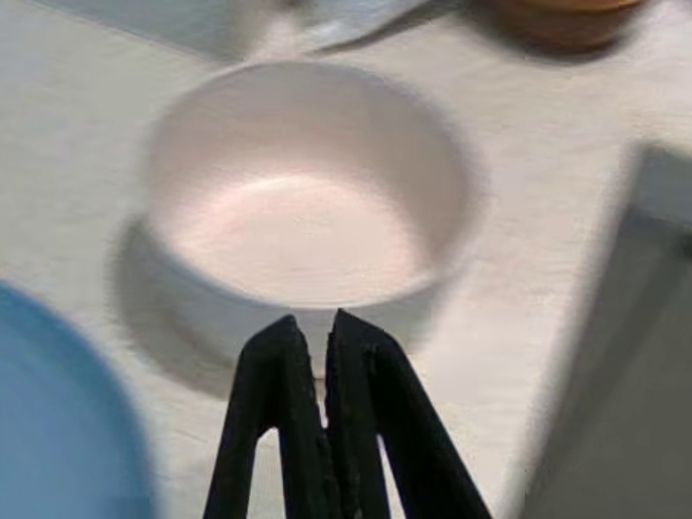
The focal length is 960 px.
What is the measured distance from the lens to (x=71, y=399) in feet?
0.991

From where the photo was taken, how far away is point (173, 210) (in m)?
0.364

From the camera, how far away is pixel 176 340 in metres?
0.333

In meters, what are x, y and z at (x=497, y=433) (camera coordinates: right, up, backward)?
(0.050, -0.058, -0.320)

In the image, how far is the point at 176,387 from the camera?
0.320 metres

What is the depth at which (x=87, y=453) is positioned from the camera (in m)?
0.293

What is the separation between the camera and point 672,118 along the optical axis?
17.07 inches

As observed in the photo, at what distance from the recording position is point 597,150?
0.416 meters

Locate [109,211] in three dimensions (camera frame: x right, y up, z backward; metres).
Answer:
(-0.093, 0.018, -0.370)

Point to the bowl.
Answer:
(310,198)

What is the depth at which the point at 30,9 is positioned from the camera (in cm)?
44.5
